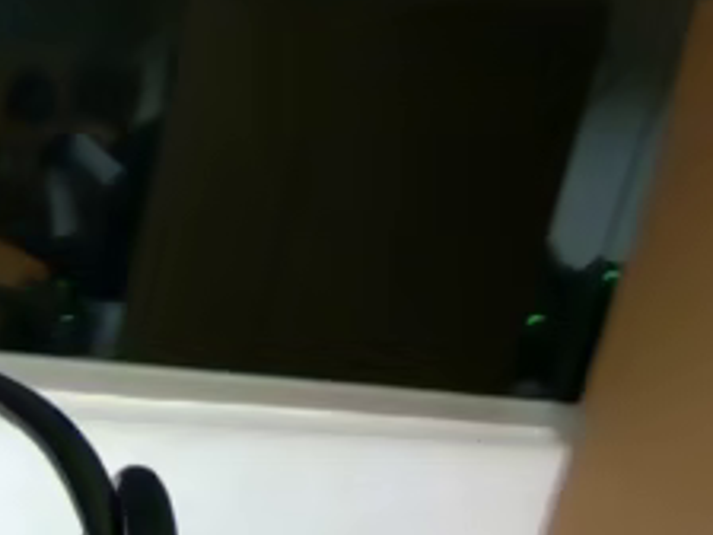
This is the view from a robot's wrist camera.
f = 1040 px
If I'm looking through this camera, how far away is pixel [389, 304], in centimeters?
94.4 cm
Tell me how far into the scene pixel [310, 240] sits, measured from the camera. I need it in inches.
34.6 in
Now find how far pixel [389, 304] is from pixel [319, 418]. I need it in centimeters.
16.8 cm
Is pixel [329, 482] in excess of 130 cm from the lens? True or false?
false
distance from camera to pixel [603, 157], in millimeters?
1025 mm
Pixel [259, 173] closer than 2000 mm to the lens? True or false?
true
